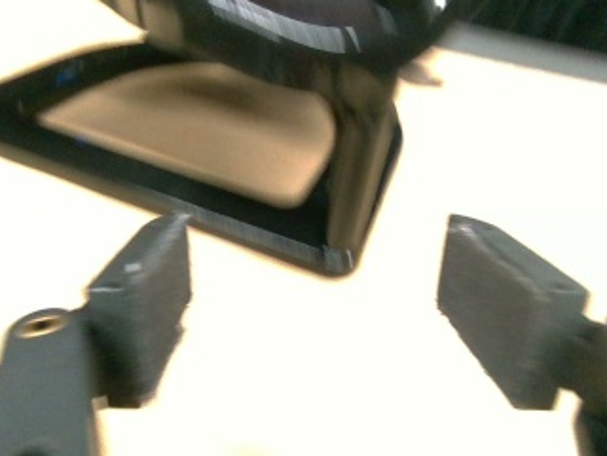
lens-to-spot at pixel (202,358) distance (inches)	6
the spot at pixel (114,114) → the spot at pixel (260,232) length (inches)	6
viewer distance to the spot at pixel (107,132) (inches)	10
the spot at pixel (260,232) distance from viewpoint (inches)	8
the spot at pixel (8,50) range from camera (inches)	13
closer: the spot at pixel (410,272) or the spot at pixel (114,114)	spot at pixel (410,272)
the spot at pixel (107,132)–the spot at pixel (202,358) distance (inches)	7
